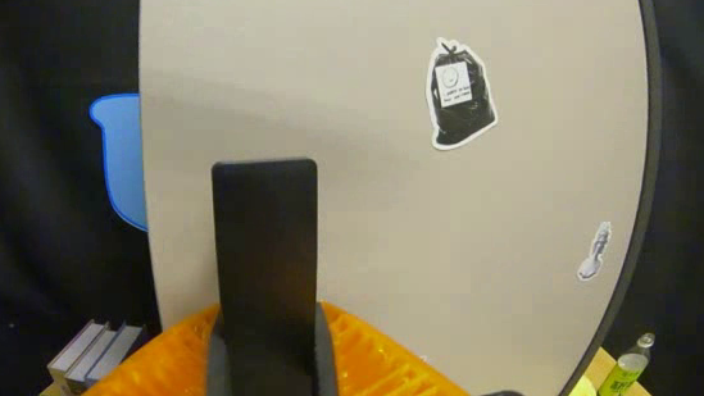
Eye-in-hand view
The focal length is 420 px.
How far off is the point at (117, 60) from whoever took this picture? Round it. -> 23 in
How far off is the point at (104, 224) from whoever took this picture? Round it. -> 26 in
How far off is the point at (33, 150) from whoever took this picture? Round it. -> 23 in
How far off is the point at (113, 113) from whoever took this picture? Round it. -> 22 in
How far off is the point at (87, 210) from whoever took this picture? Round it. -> 25 in
